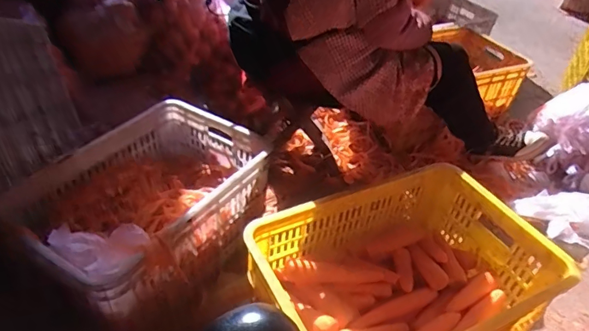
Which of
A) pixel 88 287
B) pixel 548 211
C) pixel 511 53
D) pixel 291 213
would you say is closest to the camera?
pixel 88 287

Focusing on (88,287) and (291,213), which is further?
(291,213)

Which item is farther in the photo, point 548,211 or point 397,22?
point 548,211

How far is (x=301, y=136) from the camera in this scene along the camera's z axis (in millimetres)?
1507

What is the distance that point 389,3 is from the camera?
3.075 feet

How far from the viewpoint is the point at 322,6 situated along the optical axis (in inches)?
37.23

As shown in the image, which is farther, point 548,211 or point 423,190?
point 548,211

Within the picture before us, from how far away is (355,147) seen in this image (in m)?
1.484

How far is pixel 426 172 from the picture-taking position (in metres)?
0.998

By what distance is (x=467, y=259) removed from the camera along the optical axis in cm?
99.7

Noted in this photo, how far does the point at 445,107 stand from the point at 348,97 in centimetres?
42.6

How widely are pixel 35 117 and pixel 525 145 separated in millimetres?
1349

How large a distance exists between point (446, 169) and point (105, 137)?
2.649ft

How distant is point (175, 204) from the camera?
1035 millimetres

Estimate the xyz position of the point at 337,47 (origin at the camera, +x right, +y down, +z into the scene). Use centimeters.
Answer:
(10.1, -27.6, 102.6)

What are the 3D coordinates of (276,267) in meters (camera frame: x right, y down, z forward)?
(-0.040, 0.221, 0.920)

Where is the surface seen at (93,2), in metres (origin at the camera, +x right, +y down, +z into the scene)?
(-0.564, -0.457, 1.202)

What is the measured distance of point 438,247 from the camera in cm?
97.5

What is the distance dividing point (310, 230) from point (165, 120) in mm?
525

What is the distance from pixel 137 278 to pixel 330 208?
1.309 ft

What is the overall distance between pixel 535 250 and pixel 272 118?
925 mm

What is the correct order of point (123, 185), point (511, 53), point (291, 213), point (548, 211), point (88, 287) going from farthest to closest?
point (511, 53), point (548, 211), point (123, 185), point (291, 213), point (88, 287)

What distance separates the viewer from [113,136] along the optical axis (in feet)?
3.401
